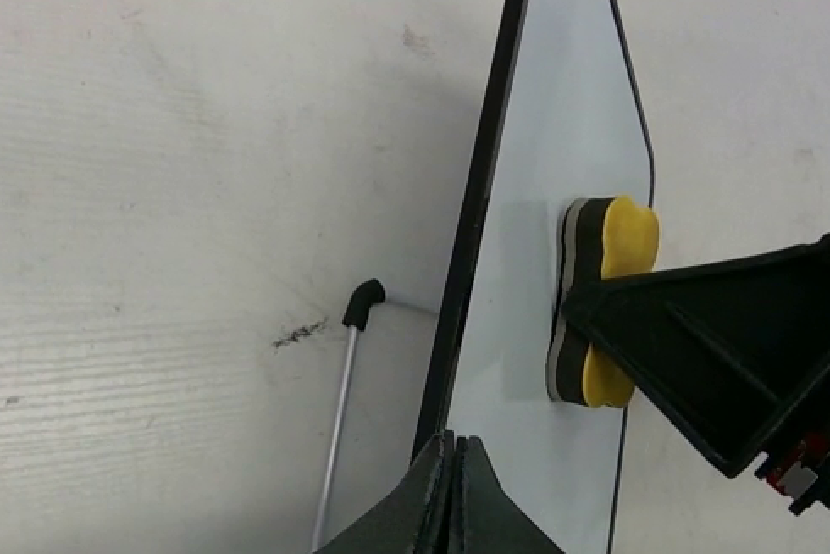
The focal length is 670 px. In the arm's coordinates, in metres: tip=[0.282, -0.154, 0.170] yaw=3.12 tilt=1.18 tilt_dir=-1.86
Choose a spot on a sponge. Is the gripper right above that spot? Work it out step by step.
Sponge: at (608, 236)
Spot straight below the gripper: (275, 480)
Error right in the image: about 0.067 m
Error up in the image: about 0.076 m
Image right, in the arm's axes = (cos(yaw), sin(yaw)) = (cos(3.12), sin(3.12)) = (-1.000, 0.022)
Image up, in the arm's axes = (-sin(yaw), cos(yaw)) = (-0.022, -1.000)
Move = error right * image right + error up * image up = 0.067 * (-1.000, 0.022) + 0.076 * (-0.022, -1.000) = (-0.069, -0.075) m
New position = tip + move = (0.282, -0.154) + (-0.069, -0.075) = (0.213, -0.229) m
Distance to move = sqrt((-0.069)^2 + (-0.075)^2) = 0.102 m
Lined up (within 0.02 m)? 0.102 >= 0.02, so no
